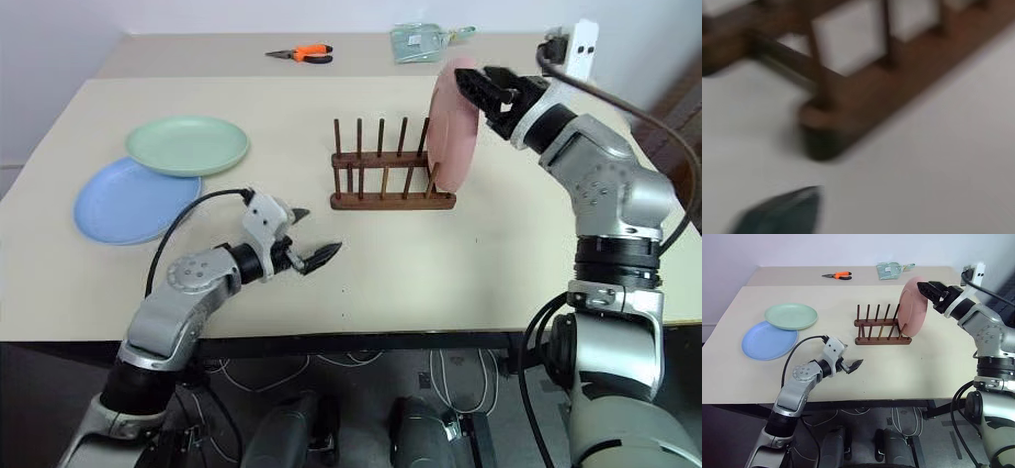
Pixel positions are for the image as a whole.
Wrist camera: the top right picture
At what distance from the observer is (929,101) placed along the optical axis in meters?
0.20

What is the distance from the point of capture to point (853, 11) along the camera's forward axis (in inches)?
10.36

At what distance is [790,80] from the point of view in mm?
216

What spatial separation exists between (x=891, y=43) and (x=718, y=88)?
0.10m

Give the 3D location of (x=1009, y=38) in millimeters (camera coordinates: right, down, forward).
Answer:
(90, -47, 230)

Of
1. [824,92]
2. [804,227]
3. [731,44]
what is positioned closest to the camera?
[804,227]

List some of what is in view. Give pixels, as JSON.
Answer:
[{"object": "rack", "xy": [870, 46]}]

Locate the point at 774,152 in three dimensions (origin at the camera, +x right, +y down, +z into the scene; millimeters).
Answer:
(-36, 16, 176)

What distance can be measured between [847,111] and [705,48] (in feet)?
0.31

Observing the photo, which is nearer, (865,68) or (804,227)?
(804,227)

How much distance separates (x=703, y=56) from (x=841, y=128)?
0.10 m

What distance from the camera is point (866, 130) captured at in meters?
0.18

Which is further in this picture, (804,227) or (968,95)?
(968,95)

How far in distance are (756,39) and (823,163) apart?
9.2 centimetres

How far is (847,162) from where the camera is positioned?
0.553 ft

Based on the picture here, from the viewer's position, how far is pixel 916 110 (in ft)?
0.62

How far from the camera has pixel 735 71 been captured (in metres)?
0.23

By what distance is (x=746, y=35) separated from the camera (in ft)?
0.75
